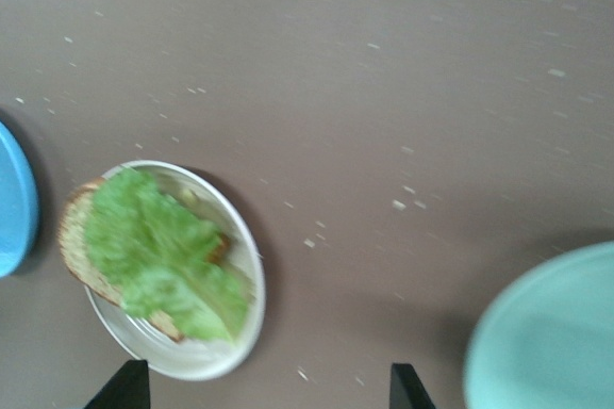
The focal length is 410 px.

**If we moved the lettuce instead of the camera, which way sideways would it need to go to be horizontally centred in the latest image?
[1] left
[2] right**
[2] right

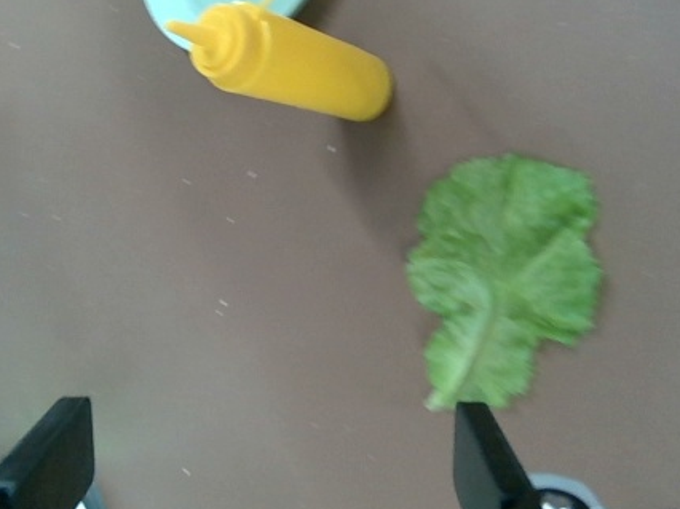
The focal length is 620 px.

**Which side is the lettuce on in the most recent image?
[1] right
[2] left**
[1] right

